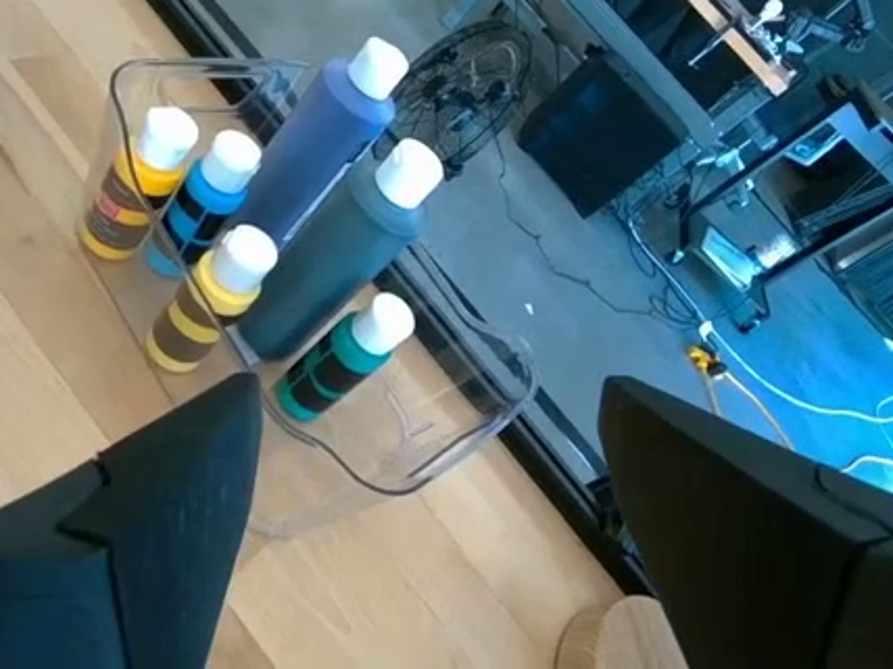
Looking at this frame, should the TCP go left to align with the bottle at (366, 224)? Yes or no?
yes
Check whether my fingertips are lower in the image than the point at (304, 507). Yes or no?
no
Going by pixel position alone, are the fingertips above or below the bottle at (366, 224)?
below
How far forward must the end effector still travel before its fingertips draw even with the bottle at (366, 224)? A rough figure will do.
0.23 m
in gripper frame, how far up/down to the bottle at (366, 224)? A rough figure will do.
down 0.03 m
